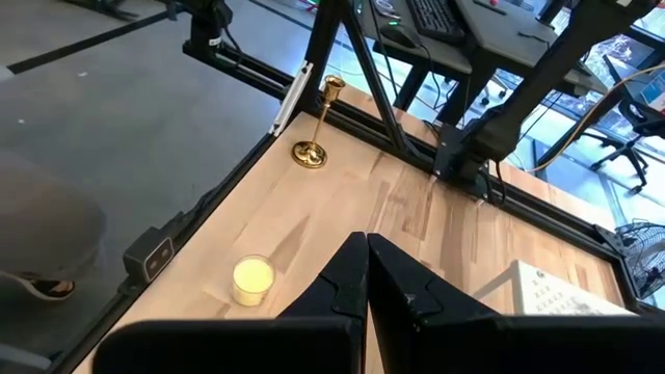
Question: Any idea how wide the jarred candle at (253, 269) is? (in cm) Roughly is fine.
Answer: around 5 centimeters

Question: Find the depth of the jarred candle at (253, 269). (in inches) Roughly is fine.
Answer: around 16 inches

